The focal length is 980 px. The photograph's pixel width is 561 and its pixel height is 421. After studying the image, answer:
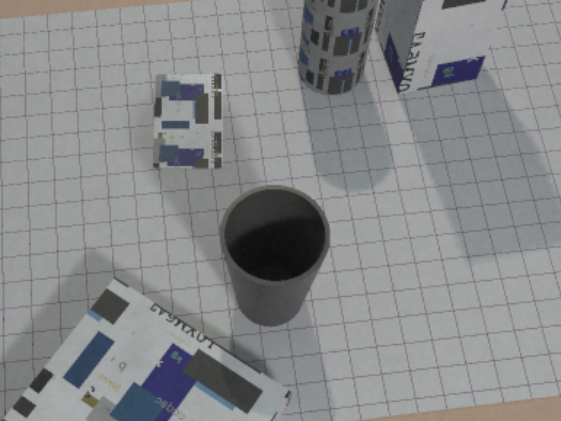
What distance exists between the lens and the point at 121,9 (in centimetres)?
81.5

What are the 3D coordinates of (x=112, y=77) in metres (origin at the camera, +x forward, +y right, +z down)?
(0.785, -0.134, -0.106)

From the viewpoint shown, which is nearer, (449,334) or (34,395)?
(34,395)

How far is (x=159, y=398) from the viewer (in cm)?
64.0

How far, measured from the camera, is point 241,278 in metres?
0.612

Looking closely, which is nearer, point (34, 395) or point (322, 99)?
point (34, 395)

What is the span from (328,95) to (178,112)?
0.392 ft

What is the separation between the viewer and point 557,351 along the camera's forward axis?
0.700 meters

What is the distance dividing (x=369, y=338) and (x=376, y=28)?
26.5 cm

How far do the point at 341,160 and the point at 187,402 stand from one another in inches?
9.04

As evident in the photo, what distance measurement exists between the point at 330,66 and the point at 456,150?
0.120m

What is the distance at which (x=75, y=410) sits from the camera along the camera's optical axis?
634 millimetres

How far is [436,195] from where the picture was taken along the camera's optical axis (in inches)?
29.53

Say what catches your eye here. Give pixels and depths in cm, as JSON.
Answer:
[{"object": "cup", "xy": [273, 251], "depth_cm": 69.7}, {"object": "can", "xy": [338, 12], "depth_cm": 68.6}, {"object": "card", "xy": [188, 121], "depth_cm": 76.9}]

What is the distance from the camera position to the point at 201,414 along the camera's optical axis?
0.637 metres

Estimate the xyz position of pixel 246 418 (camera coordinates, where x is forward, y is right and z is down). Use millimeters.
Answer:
(637, -22, 135)

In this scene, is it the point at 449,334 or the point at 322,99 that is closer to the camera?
the point at 449,334

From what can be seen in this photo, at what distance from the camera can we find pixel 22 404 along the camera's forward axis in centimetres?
63.5
